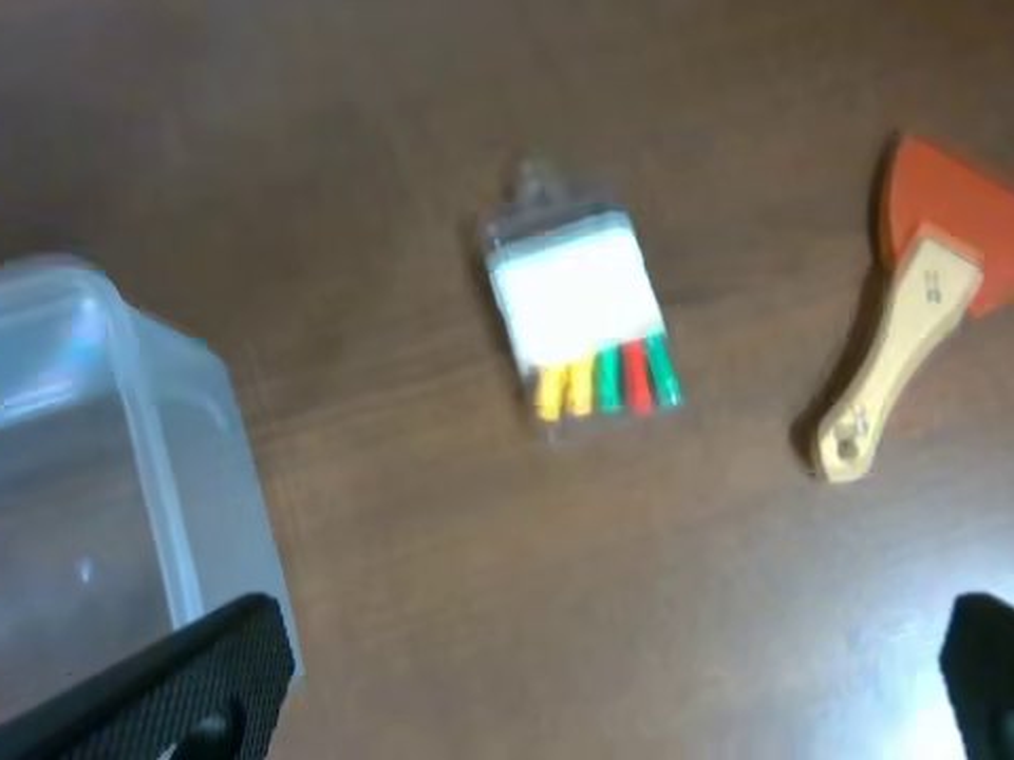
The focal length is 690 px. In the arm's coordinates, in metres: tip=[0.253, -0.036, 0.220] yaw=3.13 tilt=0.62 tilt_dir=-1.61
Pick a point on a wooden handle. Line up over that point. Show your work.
Wooden handle: at (939, 277)
Spot straight below the gripper: (597, 547)
Error right in the picture ≈ 0.165 m
Error up in the picture ≈ 0.130 m
Picture right, in the arm's axes = (cos(yaw), sin(yaw)) = (cos(3.13), sin(3.13)) = (-1.000, 0.012)
Picture up, in the arm's axes = (-sin(yaw), cos(yaw)) = (-0.012, -1.000)
Move = error right × picture right + error up × picture up = 0.165 × (-1.000, 0.012) + 0.130 × (-0.012, -1.000) = (-0.167, -0.128) m
Target = tip + move = (0.253, -0.036) + (-0.167, -0.128) = (0.086, -0.164) m
Distance to move = √((-0.167)² + (-0.128)²) = 0.210 m
Already lined up (within 0.02 m)? 0.210 ≥ 0.02, so no
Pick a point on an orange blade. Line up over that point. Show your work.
Orange blade: at (943, 197)
Spot straight below the gripper: (597, 547)
Error right in the picture ≈ 0.174 m
Error up in the picture ≈ 0.176 m
Picture right, in the arm's axes = (cos(yaw), sin(yaw)) = (cos(3.13), sin(3.13)) = (-1.000, 0.012)
Picture up, in the arm's axes = (-sin(yaw), cos(yaw)) = (-0.012, -1.000)
Move = error right × picture right + error up × picture up = 0.174 × (-1.000, 0.012) + 0.176 × (-0.012, -1.000) = (-0.176, -0.174) m
Target = tip + move = (0.253, -0.036) + (-0.176, -0.174) = (0.077, -0.210) m
Distance to move = √((-0.176)² + (-0.174)²) = 0.247 m
Already lined up (within 0.02 m)? 0.247 ≥ 0.02, so no
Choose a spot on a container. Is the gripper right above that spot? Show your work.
Container: at (102, 524)
Spot straight below the gripper: (597, 547)
Error right in the picture ≈ -0.235 m
Error up in the picture ≈ 0.008 m
Picture right, in the arm's axes = (cos(yaw), sin(yaw)) = (cos(3.13), sin(3.13)) = (-1.000, 0.012)
Picture up, in the arm's axes = (-sin(yaw), cos(yaw)) = (-0.012, -1.000)
Move = error right × picture right + error up × picture up = -0.235 × (-1.000, 0.012) + 0.008 × (-0.012, -1.000) = (0.235, -0.011) m
Target = tip + move = (0.253, -0.036) + (0.235, -0.011) = (0.488, -0.047) m
Distance to move = √(0.235² + (-0.011)²) = 0.235 m
Lined up (within 0.02 m)? 0.235 ≥ 0.02, so no
